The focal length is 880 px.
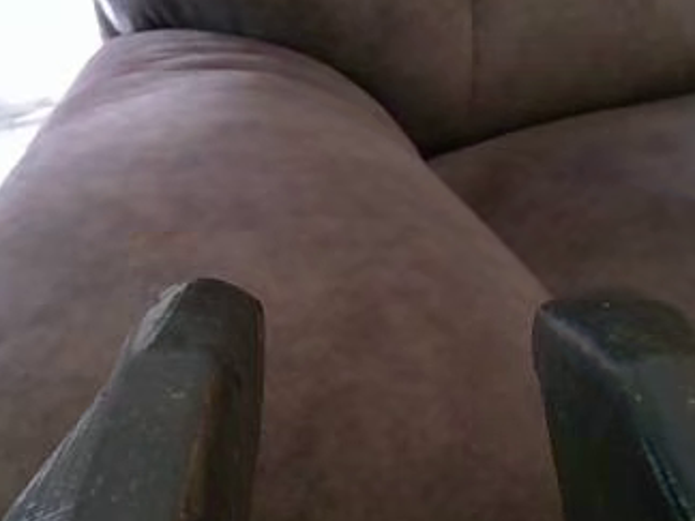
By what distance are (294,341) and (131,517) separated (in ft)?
0.672

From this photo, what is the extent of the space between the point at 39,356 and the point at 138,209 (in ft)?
0.297

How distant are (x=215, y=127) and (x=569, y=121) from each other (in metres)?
0.413

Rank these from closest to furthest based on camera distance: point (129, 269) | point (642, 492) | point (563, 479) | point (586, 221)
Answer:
point (642, 492), point (563, 479), point (129, 269), point (586, 221)

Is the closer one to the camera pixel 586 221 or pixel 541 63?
pixel 586 221

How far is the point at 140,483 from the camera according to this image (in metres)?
0.061

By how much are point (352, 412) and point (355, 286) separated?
5.5cm

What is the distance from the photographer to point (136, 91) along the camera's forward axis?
539mm

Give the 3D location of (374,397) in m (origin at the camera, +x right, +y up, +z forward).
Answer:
(0.008, -0.040, 0.255)

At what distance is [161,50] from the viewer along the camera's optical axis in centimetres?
65.6

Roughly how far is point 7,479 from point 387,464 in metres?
0.104

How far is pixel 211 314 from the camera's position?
85 millimetres

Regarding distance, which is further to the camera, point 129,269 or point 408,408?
point 129,269

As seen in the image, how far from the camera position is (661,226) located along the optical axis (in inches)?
20.44

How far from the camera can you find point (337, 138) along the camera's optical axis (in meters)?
0.454

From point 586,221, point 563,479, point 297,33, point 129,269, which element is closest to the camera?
point 563,479

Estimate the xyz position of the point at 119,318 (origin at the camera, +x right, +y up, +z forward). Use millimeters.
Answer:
(-72, -18, 271)

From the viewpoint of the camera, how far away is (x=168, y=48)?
0.662 meters

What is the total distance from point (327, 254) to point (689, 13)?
1.994 feet

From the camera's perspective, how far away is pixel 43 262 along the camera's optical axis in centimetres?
31.2

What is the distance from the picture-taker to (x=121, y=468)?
0.206ft

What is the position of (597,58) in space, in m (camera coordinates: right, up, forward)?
(0.219, 0.177, 0.759)
